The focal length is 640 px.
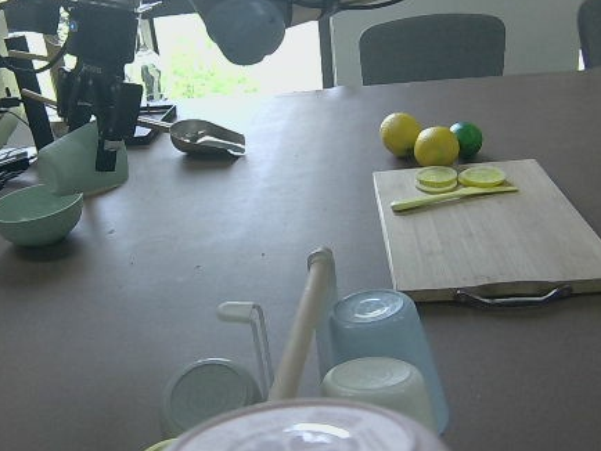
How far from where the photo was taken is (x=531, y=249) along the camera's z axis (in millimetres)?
752

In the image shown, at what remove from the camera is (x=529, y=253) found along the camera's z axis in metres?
0.75

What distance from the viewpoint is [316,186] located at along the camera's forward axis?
1.00 m

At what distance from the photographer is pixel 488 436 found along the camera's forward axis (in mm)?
533

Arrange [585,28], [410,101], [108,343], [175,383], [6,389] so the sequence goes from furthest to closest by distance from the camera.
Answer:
[585,28], [410,101], [108,343], [6,389], [175,383]

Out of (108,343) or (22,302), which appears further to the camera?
(22,302)

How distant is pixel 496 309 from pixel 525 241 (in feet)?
0.40

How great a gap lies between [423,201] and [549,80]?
26.67 inches

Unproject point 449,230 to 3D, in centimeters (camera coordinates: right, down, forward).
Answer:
(18.2, 0.5, 80.7)

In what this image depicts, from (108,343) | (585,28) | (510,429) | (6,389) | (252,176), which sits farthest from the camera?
(585,28)

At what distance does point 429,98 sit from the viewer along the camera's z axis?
1346mm

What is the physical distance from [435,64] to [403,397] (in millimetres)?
1772

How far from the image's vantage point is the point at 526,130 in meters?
1.13

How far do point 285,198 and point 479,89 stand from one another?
0.61 metres

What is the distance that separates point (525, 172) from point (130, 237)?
0.57m

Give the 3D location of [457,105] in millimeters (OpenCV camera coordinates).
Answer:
(311, -239, 1291)

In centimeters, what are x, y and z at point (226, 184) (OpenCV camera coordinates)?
(-12.1, -6.7, 104.6)

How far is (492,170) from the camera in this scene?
0.93 m

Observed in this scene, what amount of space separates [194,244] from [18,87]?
25.50 inches

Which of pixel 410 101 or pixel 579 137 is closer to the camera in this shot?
pixel 579 137

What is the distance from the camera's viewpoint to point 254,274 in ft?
2.59

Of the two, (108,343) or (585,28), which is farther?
(585,28)

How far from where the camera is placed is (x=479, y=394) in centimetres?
57.6
